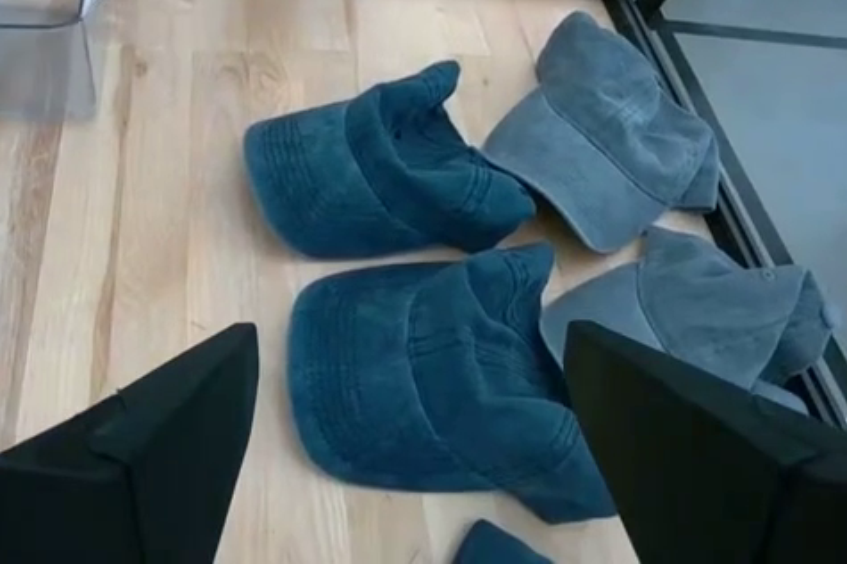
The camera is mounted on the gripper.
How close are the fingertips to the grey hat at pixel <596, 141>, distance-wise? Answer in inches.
about 16.2 inches
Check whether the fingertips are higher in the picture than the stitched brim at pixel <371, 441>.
yes
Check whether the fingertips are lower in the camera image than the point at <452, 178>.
yes
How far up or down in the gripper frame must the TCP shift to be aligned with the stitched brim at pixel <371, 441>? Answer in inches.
down: 6.7 inches
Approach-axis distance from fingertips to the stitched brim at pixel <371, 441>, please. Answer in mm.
about 177 millimetres
